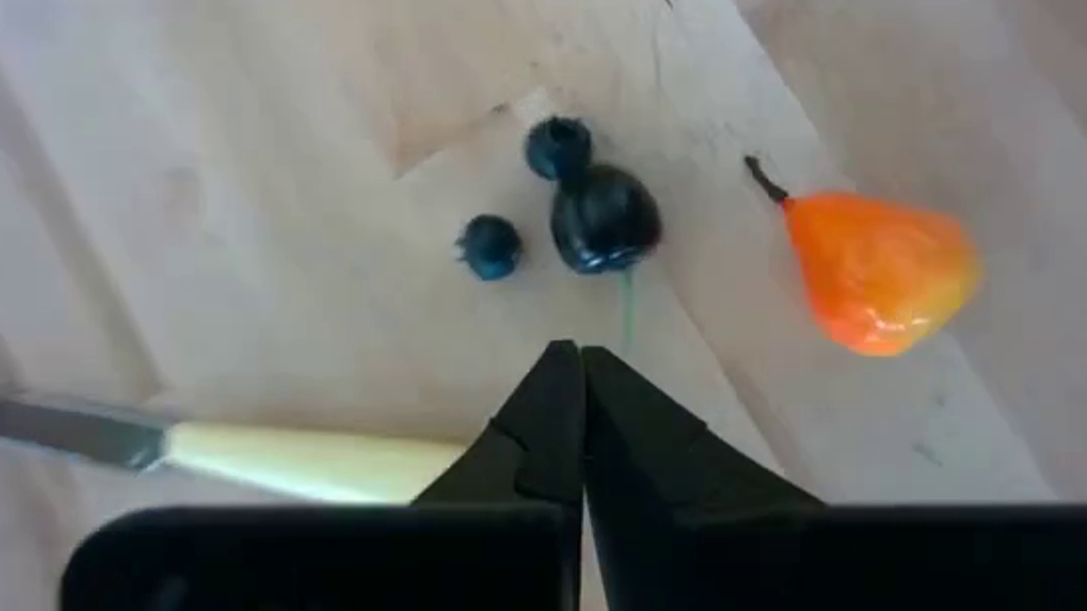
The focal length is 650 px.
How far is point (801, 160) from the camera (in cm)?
14.4
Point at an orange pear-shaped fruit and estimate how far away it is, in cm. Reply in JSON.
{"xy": [892, 271], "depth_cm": 11.8}
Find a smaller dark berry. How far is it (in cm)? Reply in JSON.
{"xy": [488, 243], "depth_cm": 15.1}
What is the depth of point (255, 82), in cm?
17.0
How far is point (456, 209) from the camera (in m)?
0.160
